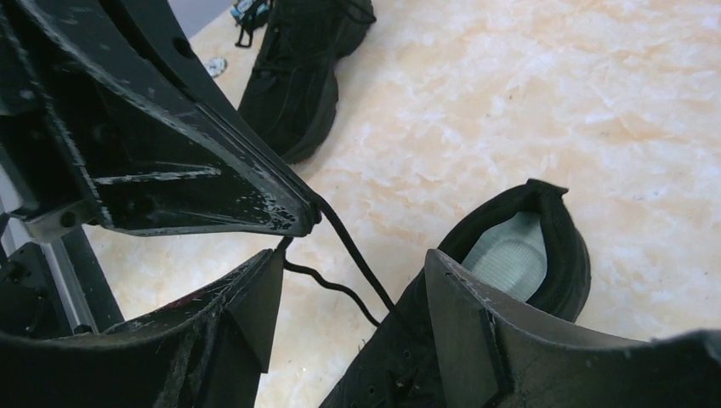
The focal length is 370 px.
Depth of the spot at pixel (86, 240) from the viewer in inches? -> 17.0
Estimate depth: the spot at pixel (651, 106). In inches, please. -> 12.6
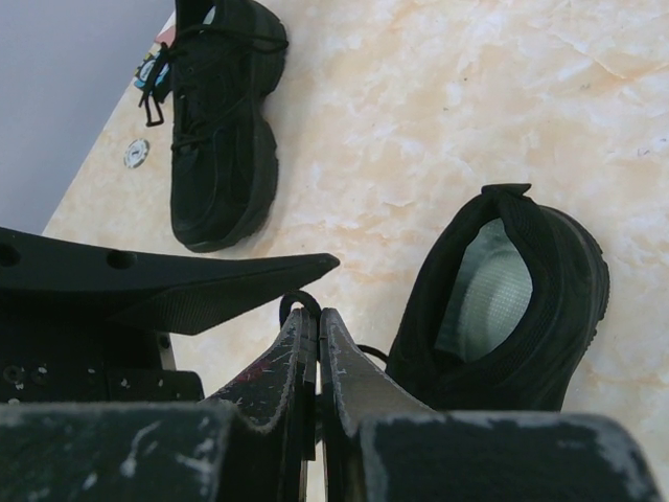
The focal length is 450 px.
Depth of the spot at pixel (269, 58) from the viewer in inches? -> 17.8
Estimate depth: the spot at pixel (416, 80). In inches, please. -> 15.6
